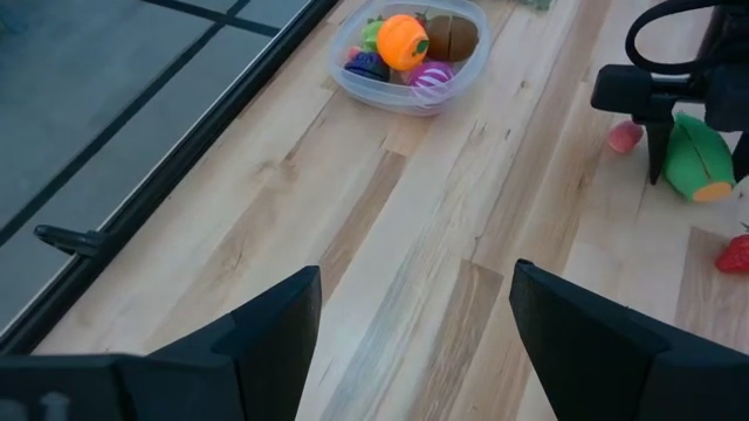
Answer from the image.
| required jaw opening for the orange toy fruit near (402, 35) | 56 millimetres |
| the small red strawberry near (732, 262) depth from viewpoint | 305 millimetres |
| the orange toy fruit near (402, 35) z-depth | 392 millimetres |
